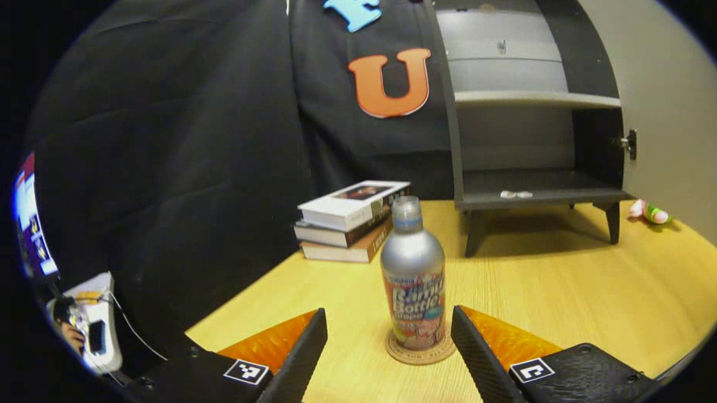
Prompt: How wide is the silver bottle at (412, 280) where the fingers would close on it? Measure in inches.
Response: My estimate is 2.3 in.

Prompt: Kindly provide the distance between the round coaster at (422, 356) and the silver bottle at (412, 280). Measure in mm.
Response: They're about 131 mm apart.

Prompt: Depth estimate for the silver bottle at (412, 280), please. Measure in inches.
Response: That's 8.4 in.

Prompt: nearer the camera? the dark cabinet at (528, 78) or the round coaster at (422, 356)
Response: It's the round coaster.

